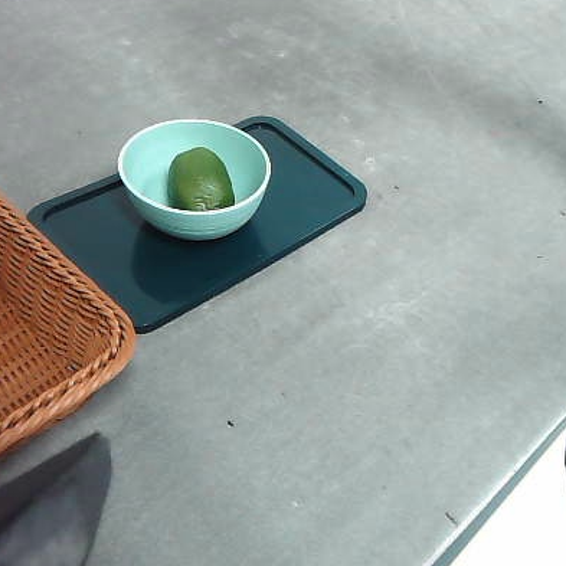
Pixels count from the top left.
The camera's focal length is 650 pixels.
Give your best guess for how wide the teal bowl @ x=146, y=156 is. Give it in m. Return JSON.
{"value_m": 0.117}
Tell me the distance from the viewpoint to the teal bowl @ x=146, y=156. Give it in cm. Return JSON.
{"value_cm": 55.2}
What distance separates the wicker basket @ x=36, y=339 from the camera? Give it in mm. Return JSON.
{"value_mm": 463}
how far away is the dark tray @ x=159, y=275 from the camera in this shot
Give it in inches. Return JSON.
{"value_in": 20.7}
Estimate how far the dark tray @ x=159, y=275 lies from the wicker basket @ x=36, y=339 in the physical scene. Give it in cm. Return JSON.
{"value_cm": 10.4}
